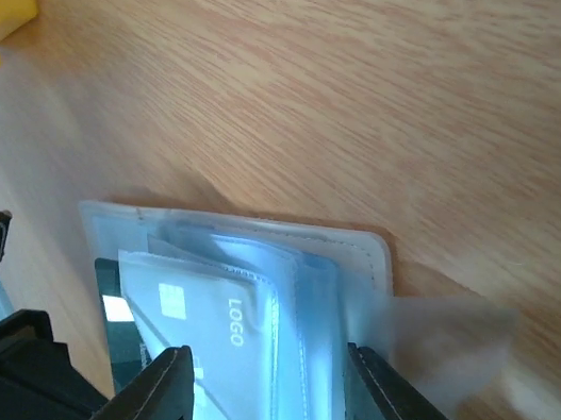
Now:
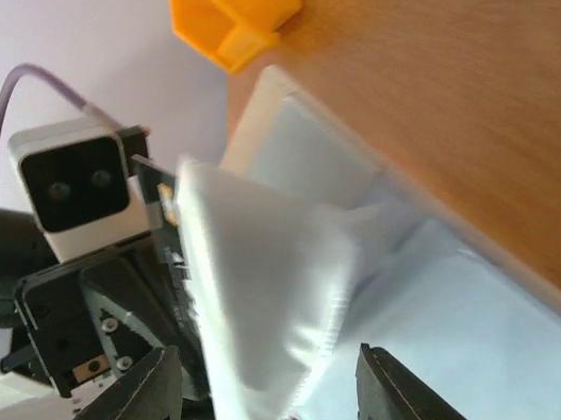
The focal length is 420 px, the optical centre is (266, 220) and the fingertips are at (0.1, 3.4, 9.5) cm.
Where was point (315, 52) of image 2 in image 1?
[62, 84]
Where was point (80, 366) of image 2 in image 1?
out of view
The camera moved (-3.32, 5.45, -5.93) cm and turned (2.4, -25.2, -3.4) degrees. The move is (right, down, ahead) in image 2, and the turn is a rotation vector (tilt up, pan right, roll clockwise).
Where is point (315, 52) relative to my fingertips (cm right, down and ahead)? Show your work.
Same point in image 1: (62, 84)
Lens distortion: small
Corrected for the turn = (62, 84) rotated by (-2.4, 25.2, 3.4) degrees = (269, 110)
Parallax in y = 110 - 52 = 58 px
Pixels from centre = 110 - 220 = -110 px
Depth = (focal length · move down - pixels from centre · move ahead) / parallax = (420 · 5.45 - (-110) · (-5.93)) / 58 = (2289 - 652.3) / 58 = 1636.7 / 58 = 28.2 cm
Right of the camera = (x - centre x) · depth / focal length = (315 - 266) · 28.2 / 420 = 3.3 cm
Down from the camera = (y - centre y) · depth / focal length = (52 - 220) · 28.2 / 420 = -11.3 cm
From the fingertips = (right, down, depth) - fingertips = (3.3, -11.3, 28.2) - (0.1, 3.4, 9.5) = (3.2, -14.7, 18.7) cm
Between the fingers? no
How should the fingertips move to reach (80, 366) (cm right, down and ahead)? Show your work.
Same point in image 1: out of view, so can't triangulate
Depth ≈ 20.8 cm
Right of the camera = (x - centre x) · depth / focal length = (80 - 266) · 20.8 / 420 = -9.2 cm
Down from the camera = (y - centre y) · depth / focal length = (366 - 220) · 20.8 / 420 = 7.2 cm
From the fingertips = (right, down, depth) - fingertips = (-9.2, 7.2, 20.8) - (0.1, 3.4, 9.5) = (-9.3, 3.8, 11.3) cm
Between the fingers? no
